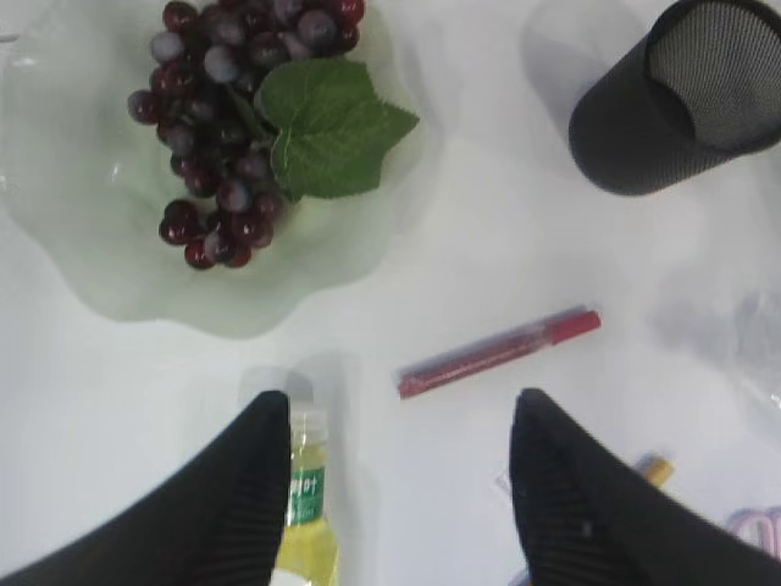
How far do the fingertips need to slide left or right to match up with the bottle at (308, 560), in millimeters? Just about 45 millimeters left.
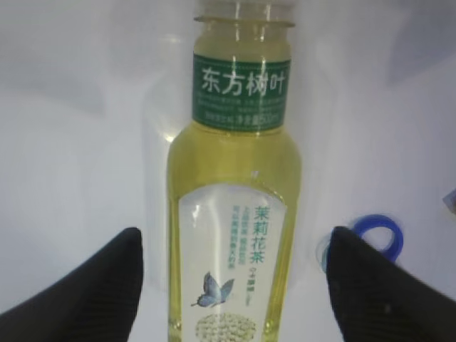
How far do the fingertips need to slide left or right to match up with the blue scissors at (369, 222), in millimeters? Just about 83 millimeters right.
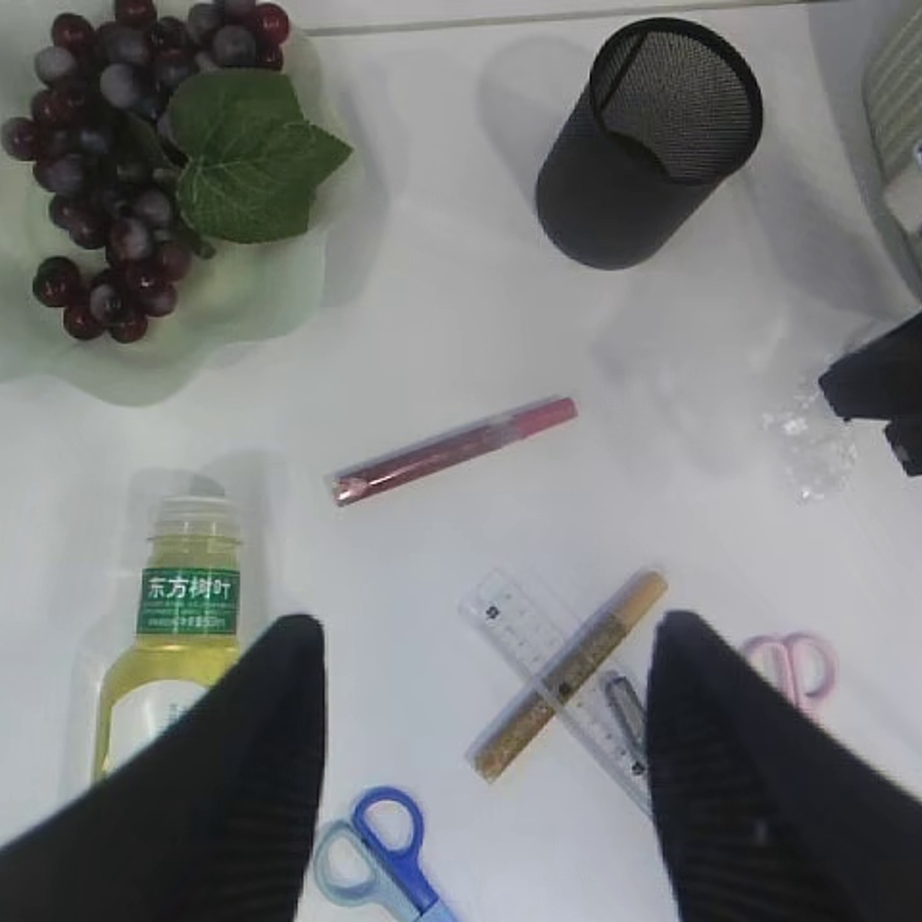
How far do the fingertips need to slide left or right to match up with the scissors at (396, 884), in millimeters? Just about 37 millimeters left.
